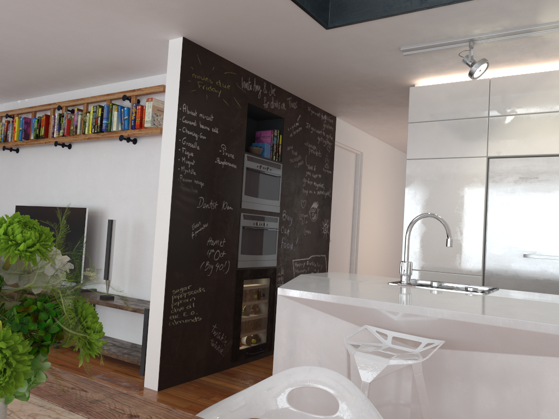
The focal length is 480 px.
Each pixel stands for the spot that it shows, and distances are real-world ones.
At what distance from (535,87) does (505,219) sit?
993 mm

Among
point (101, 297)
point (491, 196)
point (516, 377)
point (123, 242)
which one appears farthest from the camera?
point (123, 242)

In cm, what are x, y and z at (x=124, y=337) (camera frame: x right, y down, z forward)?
(-140, 116, 437)

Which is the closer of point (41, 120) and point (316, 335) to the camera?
point (316, 335)

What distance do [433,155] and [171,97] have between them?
2.12 m

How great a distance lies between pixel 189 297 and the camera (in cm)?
359

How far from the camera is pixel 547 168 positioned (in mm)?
3501

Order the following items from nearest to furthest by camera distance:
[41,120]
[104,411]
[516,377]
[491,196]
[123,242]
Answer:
[104,411], [516,377], [491,196], [123,242], [41,120]

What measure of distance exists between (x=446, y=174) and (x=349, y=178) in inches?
89.1

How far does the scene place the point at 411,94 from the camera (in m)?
4.08

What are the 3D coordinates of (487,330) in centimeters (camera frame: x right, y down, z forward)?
(81, 47, 188)

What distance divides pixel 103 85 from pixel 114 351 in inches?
101

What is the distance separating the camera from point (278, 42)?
3477mm

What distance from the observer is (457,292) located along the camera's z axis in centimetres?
240

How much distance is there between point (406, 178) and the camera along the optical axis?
4053 millimetres

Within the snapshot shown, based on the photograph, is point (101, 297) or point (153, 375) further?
point (101, 297)

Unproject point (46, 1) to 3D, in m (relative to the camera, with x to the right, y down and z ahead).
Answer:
(-1.46, -1.31, 3.04)

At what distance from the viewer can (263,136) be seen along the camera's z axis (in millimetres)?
4540

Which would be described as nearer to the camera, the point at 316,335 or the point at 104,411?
the point at 104,411

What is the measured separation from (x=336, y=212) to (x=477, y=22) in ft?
10.2

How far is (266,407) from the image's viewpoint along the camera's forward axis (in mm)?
1548

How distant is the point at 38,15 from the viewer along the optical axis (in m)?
3.26

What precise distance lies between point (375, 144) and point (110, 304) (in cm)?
405
